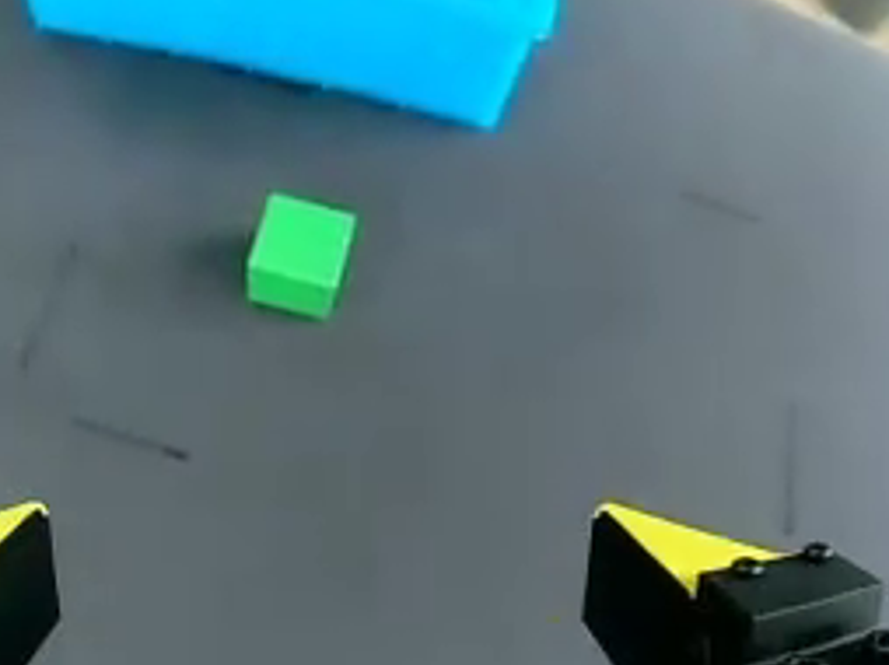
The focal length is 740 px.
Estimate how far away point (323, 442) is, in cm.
24.8
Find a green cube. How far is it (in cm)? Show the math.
Pixel: (295, 271)
Opposite edges: (284, 308), (314, 204)
Apparent size = sqrt((314 - 284)^2 + (308 - 204)^2) = 108 px
Actual size: about 3.7 cm
Depth = focal length * actual size / apparent size = 740 * 3.7 / 108 = 25.4 cm
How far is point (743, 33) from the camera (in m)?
0.374
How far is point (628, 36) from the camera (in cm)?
35.6
